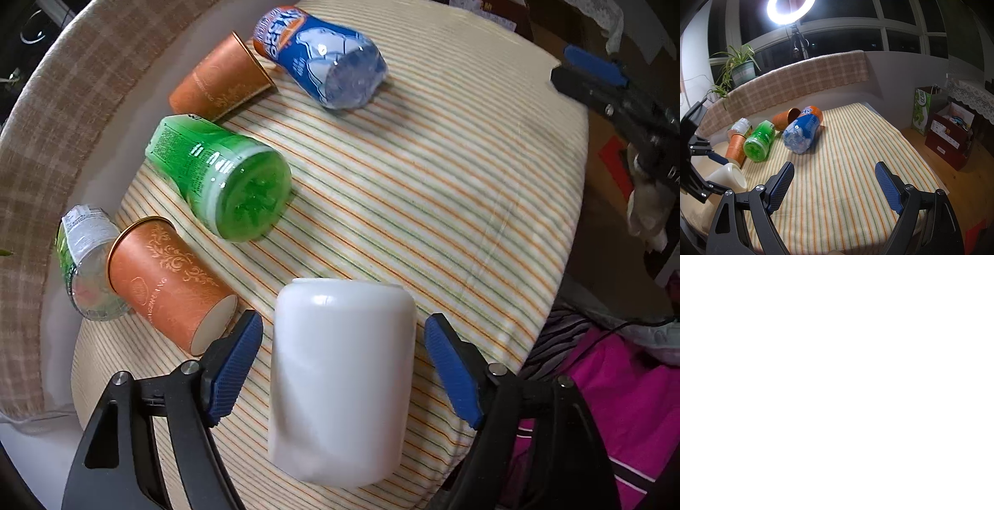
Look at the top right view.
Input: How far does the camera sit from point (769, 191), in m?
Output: Approx. 0.07 meters
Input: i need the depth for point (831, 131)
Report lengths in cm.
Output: Approx. 32 centimeters
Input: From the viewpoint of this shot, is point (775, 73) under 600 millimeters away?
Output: Yep
